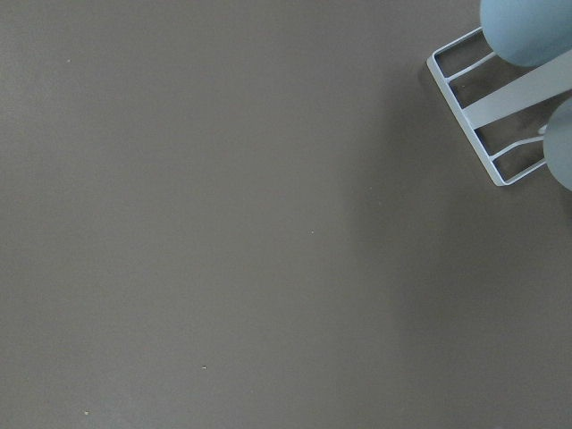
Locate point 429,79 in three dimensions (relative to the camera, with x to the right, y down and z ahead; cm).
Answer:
(12.7, -12.2, 37.0)

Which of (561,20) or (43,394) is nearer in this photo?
(561,20)

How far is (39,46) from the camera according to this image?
1.183 feet

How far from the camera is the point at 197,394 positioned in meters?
0.361

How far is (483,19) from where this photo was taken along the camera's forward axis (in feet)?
0.951

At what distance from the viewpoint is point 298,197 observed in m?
0.366

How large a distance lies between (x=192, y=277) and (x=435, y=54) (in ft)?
0.946

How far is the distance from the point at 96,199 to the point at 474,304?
1.130 feet

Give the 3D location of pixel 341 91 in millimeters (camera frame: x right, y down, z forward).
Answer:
(49, -111, 368)

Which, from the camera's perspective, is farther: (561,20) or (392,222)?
(392,222)

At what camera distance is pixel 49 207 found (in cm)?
35.9

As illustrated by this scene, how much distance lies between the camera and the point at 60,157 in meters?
0.360

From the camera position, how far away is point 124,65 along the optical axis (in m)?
0.362

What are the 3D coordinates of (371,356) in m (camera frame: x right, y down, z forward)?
(0.075, 0.123, 0.366)

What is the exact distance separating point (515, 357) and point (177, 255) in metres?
0.313

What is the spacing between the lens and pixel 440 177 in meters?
0.369

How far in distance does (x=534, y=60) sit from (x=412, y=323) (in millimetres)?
226

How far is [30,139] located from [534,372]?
0.488m

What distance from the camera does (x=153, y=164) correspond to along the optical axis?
1.188 feet

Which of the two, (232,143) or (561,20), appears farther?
(232,143)

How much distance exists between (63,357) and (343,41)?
369 mm
